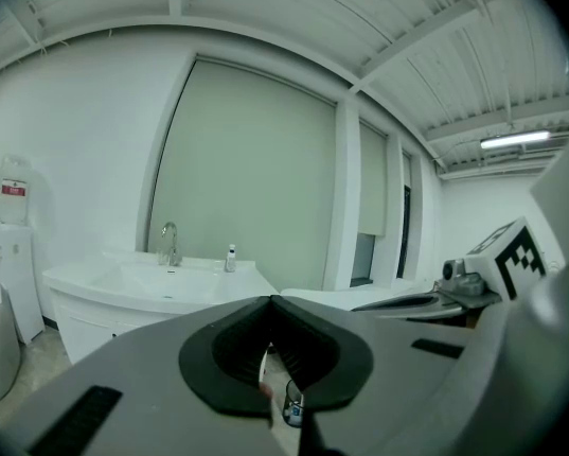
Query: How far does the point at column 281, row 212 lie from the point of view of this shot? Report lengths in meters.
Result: 1.28
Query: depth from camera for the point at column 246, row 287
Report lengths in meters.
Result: 0.68
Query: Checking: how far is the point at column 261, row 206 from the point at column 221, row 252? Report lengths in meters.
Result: 0.45
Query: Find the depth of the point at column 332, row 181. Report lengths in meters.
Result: 1.52
